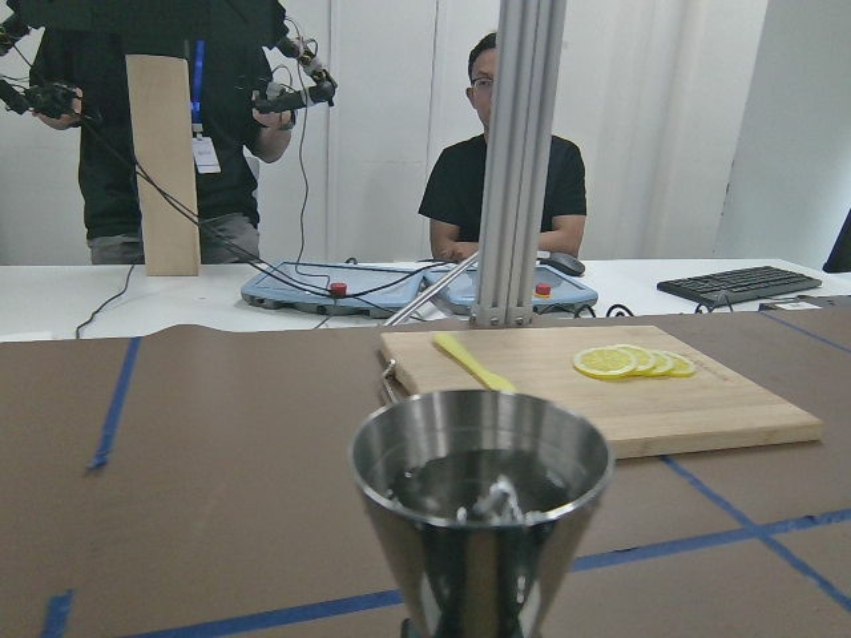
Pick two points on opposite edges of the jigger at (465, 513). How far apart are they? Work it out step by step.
Real size ≈ 4.1 cm
Edges: (367, 513), (592, 513)
Apparent size = 592 - 367 = 225 px
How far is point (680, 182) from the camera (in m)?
2.568
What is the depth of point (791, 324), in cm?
82.3
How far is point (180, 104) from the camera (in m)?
1.108
